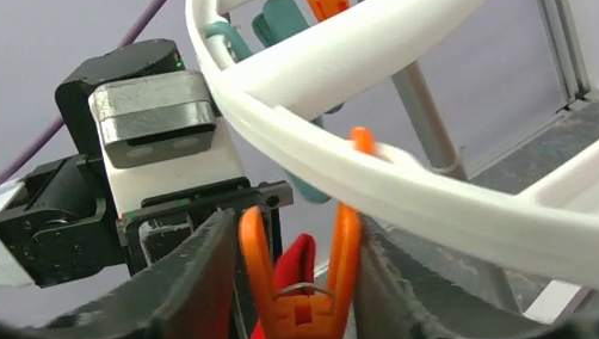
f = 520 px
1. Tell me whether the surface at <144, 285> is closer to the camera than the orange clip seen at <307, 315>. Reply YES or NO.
YES.
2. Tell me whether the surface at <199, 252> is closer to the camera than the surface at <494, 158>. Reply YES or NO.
YES.
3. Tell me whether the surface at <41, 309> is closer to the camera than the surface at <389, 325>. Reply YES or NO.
NO.
